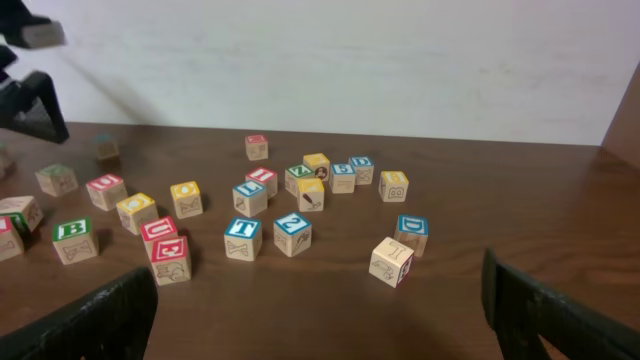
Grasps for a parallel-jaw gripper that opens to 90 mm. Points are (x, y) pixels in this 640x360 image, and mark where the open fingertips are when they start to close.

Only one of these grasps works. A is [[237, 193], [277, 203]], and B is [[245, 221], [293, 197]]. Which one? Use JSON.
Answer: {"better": "A", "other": "blocked"}

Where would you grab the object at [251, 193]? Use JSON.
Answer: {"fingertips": [[232, 209], [281, 188]]}

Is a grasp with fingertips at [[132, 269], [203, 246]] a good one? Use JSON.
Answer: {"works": true}

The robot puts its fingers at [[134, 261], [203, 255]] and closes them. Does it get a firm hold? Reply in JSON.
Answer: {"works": true}

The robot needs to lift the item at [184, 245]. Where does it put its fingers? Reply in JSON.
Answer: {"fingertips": [[138, 268], [197, 247]]}

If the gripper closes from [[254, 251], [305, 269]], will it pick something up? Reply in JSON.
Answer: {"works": false, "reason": "slips"}

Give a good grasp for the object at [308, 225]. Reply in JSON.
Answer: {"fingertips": [[274, 254], [312, 231]]}

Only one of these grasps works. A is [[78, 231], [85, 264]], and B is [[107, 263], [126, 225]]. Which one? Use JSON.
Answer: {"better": "A", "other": "misses"}

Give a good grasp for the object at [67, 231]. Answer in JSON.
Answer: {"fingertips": [[47, 255], [110, 239]]}

